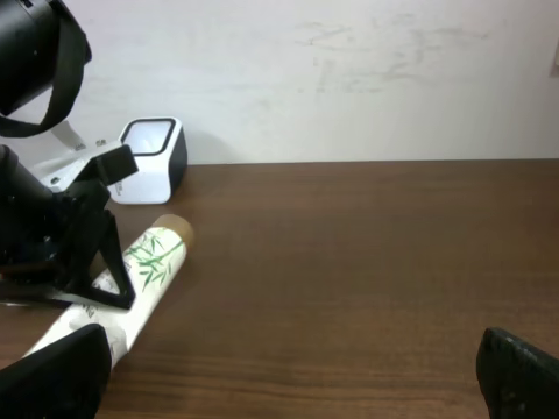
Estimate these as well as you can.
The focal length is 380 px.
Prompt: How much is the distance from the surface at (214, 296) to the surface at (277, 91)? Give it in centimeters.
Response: They're about 34.0 centimeters apart.

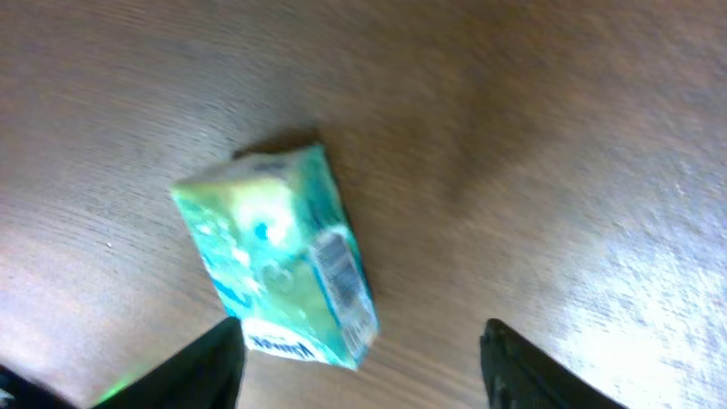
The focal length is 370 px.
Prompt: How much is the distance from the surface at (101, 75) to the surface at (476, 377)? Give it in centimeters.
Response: They're about 19.5 centimeters apart.

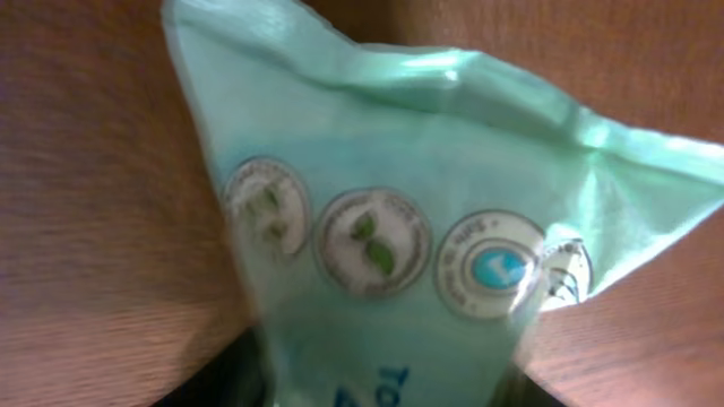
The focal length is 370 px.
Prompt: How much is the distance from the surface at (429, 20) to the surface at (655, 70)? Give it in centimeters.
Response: They're about 7.4 centimeters apart.

